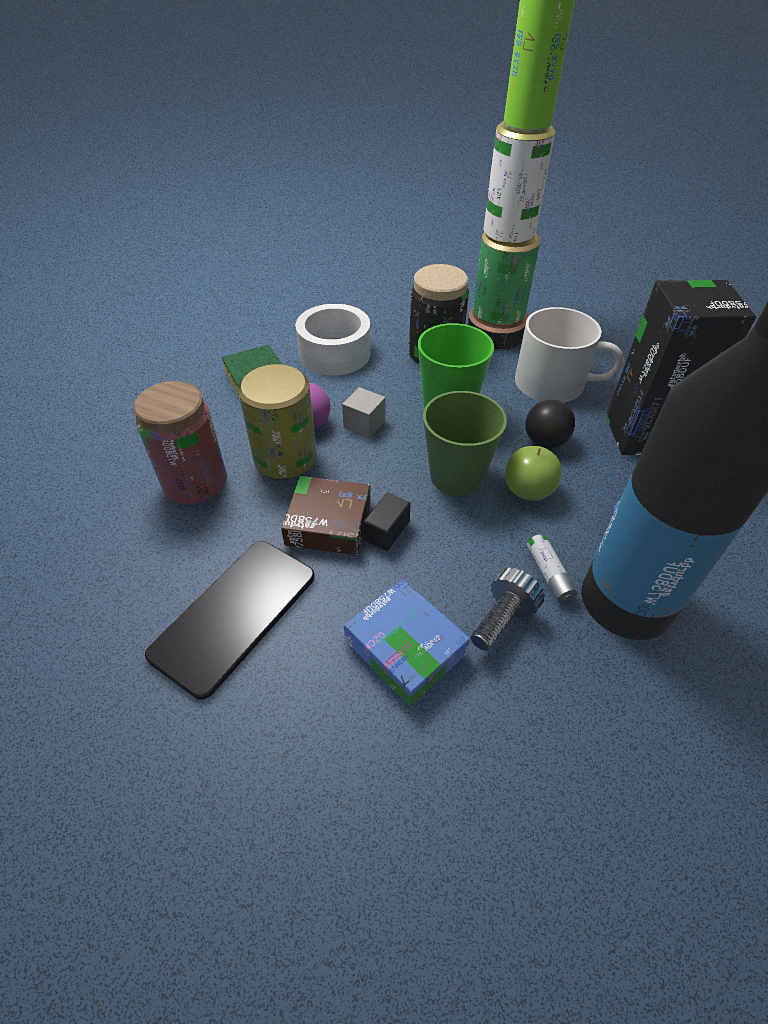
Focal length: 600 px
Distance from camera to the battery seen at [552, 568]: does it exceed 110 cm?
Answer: no
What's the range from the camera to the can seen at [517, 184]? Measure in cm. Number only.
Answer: 69.3
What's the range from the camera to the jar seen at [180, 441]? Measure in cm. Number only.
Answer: 58.8
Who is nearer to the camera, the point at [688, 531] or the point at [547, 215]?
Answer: point at [688, 531]
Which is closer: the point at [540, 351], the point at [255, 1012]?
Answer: point at [255, 1012]
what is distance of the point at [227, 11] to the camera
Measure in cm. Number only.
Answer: 229.2
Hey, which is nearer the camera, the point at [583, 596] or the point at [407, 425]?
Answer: point at [583, 596]
